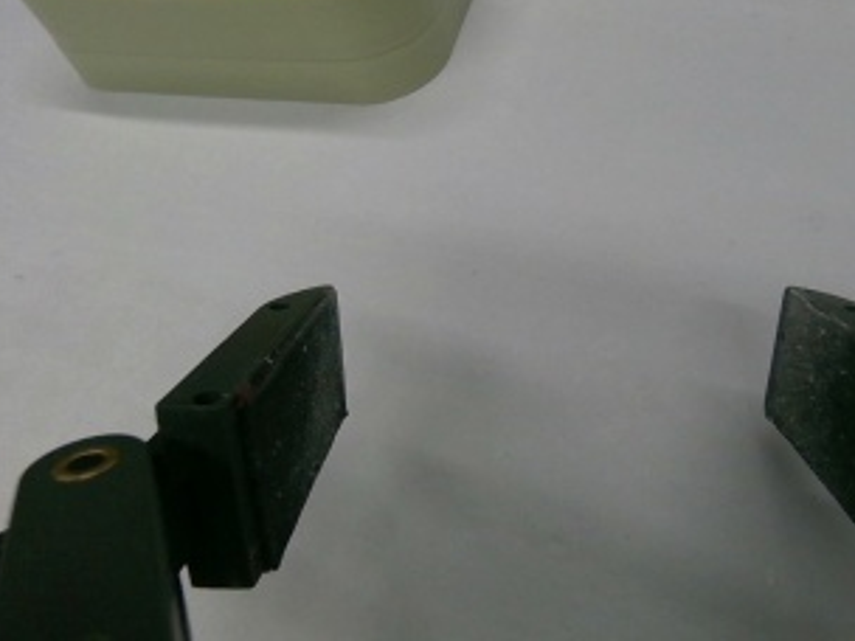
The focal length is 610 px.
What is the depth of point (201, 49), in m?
0.162
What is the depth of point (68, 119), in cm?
18.1
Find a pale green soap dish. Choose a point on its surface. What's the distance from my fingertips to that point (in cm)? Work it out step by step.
Where the fingertips would meet: pixel (553, 338), depth ≈ 11.2 cm
Pale green soap dish: pixel (338, 35), depth ≈ 14.9 cm
Forward = object depth - fingertip depth = 14.9 - 11.2 = 3.7 cm
Right of the fingertips ≈ -4.9 cm
Down from the fingertips ≈ -7.2 cm
Straight-line distance = sqrt(forward^2 + right^2 + down^2) = sqrt(3.7^2 + (-4.9)^2 + (-7.2)^2) = 9.5 cm
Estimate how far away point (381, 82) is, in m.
0.160
